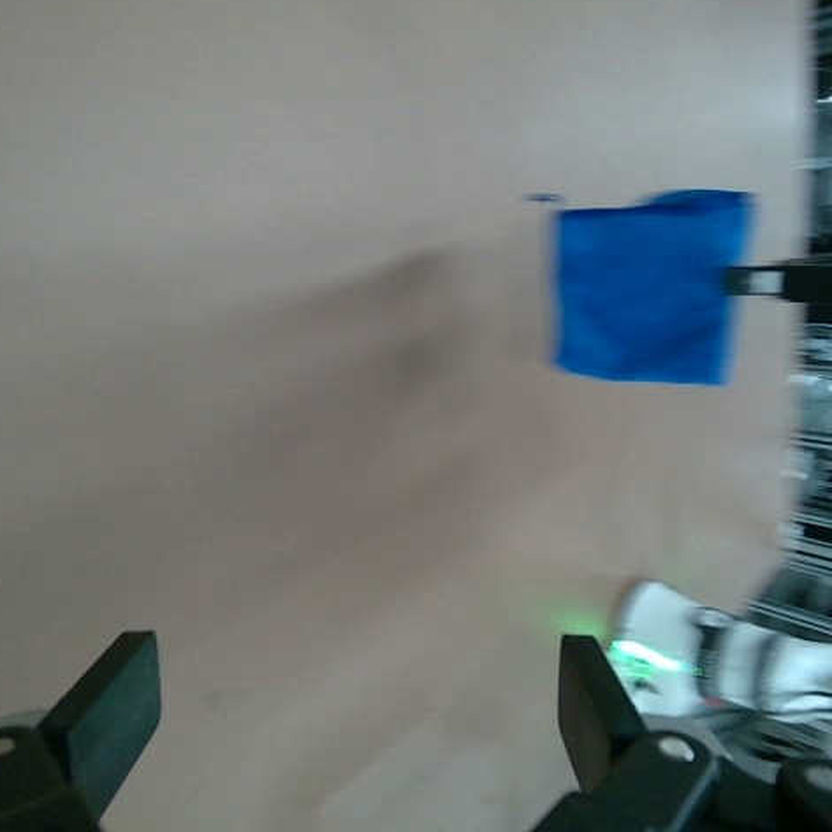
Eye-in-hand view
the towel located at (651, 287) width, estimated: 14.5 centimeters.
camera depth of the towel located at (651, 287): 53.4 centimeters.
